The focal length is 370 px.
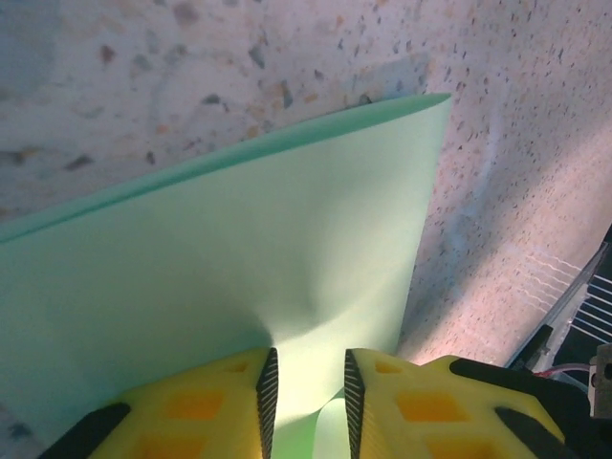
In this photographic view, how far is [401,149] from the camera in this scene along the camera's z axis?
0.089m

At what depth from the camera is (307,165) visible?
0.072 metres

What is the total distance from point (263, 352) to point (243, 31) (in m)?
0.064

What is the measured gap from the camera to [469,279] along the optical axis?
0.179 metres

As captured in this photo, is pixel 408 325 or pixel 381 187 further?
pixel 408 325

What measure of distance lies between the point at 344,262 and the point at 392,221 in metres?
0.018

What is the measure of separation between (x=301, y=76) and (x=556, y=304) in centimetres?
48.0

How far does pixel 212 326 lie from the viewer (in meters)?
0.074

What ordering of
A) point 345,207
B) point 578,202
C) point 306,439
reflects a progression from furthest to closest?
point 578,202, point 306,439, point 345,207

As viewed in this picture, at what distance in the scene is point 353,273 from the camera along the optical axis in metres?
0.099

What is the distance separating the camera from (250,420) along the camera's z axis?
61 millimetres

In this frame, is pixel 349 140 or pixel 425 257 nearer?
pixel 349 140

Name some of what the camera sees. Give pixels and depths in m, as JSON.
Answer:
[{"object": "doubled sheet", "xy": [239, 249], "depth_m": 0.070}]

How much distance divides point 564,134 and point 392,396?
0.183 metres

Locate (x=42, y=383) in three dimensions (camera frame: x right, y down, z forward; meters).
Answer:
(-0.040, 0.024, 0.057)

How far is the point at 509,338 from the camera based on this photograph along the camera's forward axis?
1.038ft

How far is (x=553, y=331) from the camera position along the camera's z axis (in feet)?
1.590

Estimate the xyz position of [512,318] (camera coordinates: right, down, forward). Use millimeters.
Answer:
(163, 71, 292)
